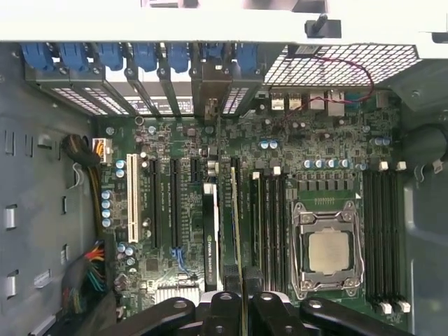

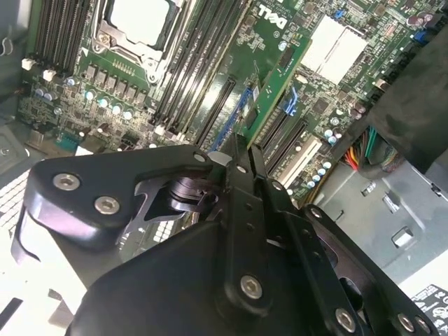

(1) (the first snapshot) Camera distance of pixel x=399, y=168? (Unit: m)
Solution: 0.285 meters
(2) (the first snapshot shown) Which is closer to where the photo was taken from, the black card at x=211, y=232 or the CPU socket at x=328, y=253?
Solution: The black card
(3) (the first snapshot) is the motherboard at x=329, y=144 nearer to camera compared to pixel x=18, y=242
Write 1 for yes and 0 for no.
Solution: 0
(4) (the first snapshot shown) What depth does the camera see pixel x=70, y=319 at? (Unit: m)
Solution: 0.196 meters
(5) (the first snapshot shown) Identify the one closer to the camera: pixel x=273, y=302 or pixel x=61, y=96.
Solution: Pixel x=273, y=302
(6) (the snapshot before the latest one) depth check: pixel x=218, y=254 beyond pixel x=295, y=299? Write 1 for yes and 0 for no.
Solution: 0
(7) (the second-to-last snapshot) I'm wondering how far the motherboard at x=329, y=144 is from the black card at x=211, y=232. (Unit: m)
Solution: 0.166 meters
